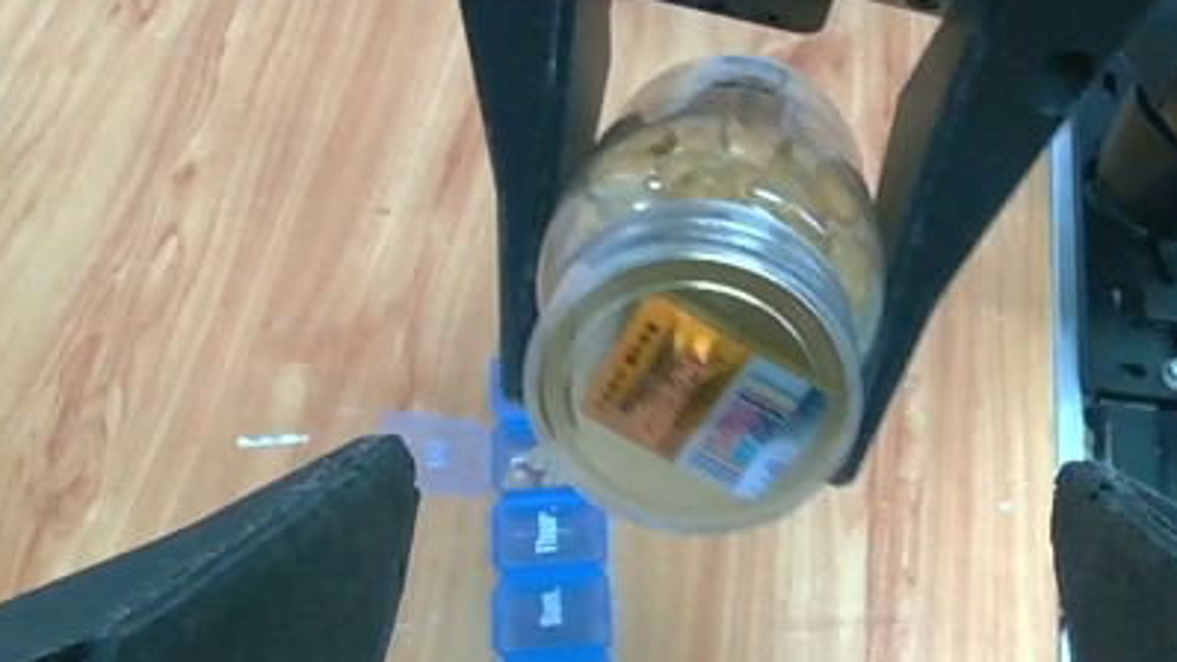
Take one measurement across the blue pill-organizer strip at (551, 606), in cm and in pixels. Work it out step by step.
Actual span ~ 3.9 cm
Edges: (493, 607), (611, 606)
Span in the image = sqrt((611 - 493)**2 + (607 - 606)**2) = 118 px
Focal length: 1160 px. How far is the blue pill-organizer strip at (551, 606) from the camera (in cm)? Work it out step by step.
Depth = focal length * actual span / span in the image = 1160 * 3.9 / 118 = 38.3 cm
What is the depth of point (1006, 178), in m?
0.16
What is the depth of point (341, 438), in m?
0.43
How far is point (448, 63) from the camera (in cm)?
52.4
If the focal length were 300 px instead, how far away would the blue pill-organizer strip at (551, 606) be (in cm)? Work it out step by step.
Depth = focal length * actual span / span in the image = 300 * 3.9 / 118 = 9.9 cm
